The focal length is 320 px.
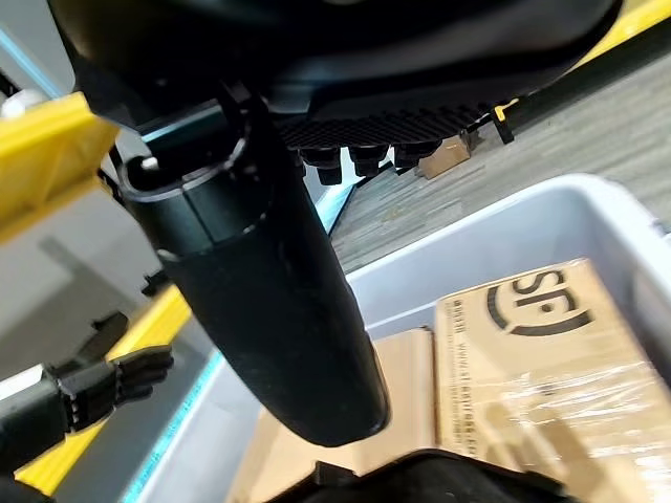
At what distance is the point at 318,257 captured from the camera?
71 millimetres

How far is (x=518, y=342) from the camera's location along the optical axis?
0.24 meters

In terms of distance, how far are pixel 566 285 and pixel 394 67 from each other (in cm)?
26.6

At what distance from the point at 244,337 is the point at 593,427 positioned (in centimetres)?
20.1

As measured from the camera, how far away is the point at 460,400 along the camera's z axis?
23.5 cm

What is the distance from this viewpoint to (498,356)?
24.0cm

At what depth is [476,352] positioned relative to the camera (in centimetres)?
25.6

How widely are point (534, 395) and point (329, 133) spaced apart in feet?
0.71

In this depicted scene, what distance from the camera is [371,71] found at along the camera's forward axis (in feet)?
0.17

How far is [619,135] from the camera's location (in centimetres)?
96.3

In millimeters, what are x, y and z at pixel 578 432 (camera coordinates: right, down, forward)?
(133, 96, 173)

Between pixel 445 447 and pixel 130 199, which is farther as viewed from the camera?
pixel 445 447

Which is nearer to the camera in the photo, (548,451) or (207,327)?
(207,327)

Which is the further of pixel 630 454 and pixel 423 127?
pixel 630 454

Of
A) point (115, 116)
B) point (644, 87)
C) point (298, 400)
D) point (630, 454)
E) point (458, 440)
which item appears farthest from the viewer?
point (644, 87)

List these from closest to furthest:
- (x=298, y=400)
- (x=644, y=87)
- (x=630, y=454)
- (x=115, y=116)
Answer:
1. (x=115, y=116)
2. (x=298, y=400)
3. (x=630, y=454)
4. (x=644, y=87)

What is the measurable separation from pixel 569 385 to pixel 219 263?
0.736 feet

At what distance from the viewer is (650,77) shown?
1.06 m

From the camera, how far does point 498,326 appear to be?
26.0 centimetres

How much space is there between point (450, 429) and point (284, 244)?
22.4 centimetres

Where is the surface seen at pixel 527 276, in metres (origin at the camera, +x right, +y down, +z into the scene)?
(0.170, 0.016, 0.280)

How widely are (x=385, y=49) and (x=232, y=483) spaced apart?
1.655 feet

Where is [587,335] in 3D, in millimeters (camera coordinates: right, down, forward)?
(165, 51, 207)
